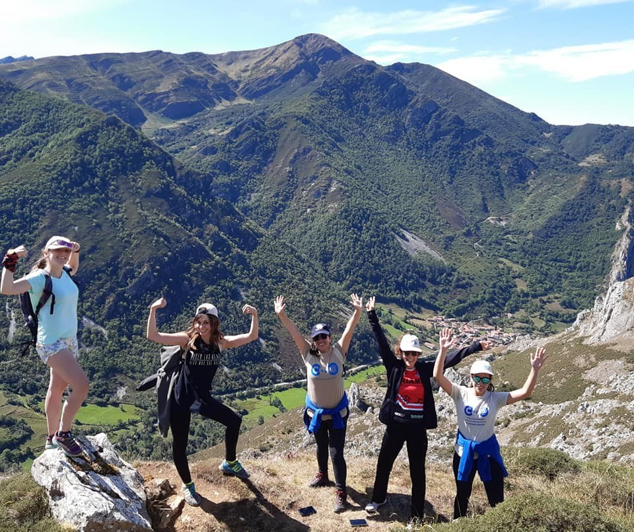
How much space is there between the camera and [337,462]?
921 cm

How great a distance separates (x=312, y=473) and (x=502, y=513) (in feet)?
18.0

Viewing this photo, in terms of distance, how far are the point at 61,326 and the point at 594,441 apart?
3497 centimetres

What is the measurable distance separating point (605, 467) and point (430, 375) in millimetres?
6994

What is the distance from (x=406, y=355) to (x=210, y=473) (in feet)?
17.2

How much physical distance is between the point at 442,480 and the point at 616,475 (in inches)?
158

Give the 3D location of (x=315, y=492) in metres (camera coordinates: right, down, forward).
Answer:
(-0.04, 4.97, 10.11)

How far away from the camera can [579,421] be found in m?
36.2

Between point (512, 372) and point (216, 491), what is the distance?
5640 cm

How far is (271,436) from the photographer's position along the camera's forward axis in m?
56.7

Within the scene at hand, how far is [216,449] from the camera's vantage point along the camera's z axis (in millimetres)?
56281

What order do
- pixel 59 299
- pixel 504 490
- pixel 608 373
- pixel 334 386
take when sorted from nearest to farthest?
pixel 59 299, pixel 334 386, pixel 504 490, pixel 608 373

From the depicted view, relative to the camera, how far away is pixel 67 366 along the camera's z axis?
24.9 ft

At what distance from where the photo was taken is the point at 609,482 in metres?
10.1

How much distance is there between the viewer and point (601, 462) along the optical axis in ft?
42.7

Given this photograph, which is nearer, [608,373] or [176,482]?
[176,482]

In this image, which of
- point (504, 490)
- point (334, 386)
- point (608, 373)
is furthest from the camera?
point (608, 373)

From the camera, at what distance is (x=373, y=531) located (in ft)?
28.2

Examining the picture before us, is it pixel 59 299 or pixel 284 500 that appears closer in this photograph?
pixel 59 299

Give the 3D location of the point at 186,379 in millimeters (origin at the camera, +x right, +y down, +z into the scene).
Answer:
(-2408, 2097, 8516)

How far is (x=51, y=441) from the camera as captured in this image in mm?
8062

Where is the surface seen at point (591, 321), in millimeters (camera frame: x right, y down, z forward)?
(38002, 7683, 63875)

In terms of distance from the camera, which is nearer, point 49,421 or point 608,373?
point 49,421
